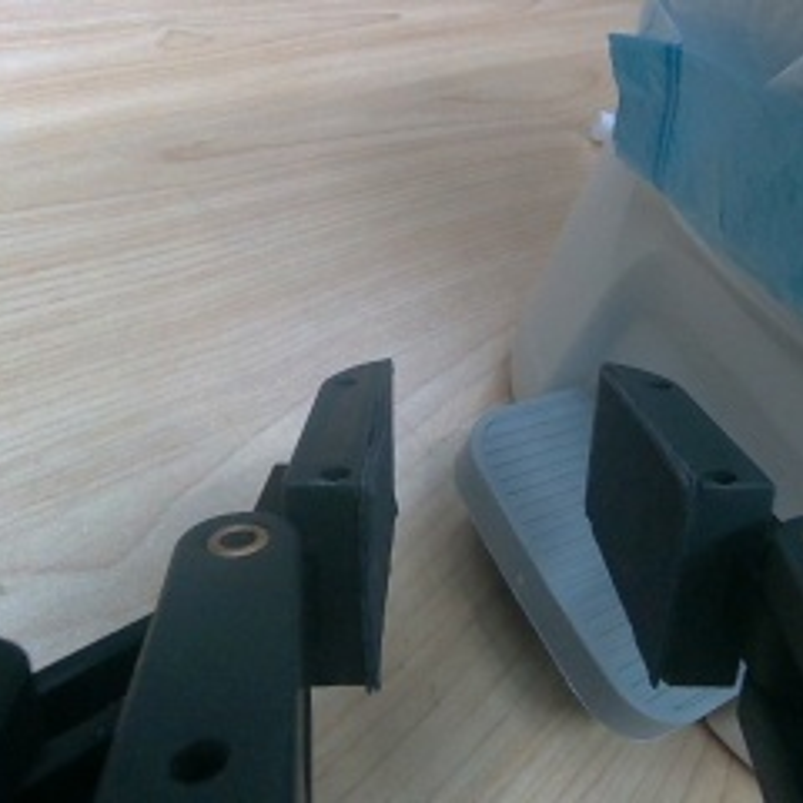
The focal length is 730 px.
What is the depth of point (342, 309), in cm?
19.7
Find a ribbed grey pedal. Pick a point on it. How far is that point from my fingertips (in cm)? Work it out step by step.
Where the fingertips would meet: pixel (490, 450), depth ≈ 11.4 cm
Ribbed grey pedal: pixel (540, 510), depth ≈ 13.6 cm
Forward = object depth - fingertip depth = 13.6 - 11.4 = 2.2 cm
Right of the fingertips ≈ 1.1 cm
Down from the fingertips ≈ 1.3 cm
Distance = sqrt(forward^2 + right^2 + down^2) = sqrt(2.2^2 + 1.1^2 + 1.3^2) = 2.8 cm
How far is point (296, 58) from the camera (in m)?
0.27
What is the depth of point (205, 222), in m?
0.20
